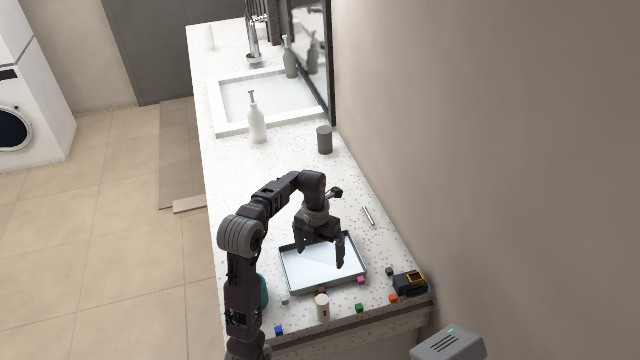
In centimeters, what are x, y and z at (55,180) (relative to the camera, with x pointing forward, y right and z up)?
(345.8, -209.0, -0.4)

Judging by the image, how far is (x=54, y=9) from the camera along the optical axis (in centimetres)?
371.0

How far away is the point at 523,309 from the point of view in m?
0.90

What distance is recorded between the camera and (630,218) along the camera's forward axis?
0.60m

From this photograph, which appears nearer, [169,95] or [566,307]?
[566,307]

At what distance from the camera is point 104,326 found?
2.39 m

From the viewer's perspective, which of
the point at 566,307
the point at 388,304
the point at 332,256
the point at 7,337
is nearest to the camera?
the point at 566,307

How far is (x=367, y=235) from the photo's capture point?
1.57m

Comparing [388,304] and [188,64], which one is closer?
[388,304]

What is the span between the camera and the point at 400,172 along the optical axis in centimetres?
141.2

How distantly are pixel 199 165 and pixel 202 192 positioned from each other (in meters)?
0.35

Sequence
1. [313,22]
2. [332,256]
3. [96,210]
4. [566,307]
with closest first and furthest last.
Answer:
[566,307] → [332,256] → [313,22] → [96,210]

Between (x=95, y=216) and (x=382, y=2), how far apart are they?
2.67 metres

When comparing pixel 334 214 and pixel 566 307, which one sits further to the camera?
pixel 334 214

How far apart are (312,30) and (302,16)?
0.646 ft

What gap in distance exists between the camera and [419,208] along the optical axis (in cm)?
132.4

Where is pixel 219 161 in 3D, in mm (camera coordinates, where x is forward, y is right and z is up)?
(1979, -455, 84)

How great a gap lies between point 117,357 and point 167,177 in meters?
1.47

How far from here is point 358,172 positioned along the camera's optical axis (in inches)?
73.09

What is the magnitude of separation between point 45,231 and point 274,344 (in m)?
2.45

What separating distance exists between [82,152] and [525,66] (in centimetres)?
383.8

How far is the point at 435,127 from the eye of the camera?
1105 mm

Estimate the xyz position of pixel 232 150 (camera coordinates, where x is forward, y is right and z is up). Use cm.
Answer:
(204.1, -40.8, 13.8)
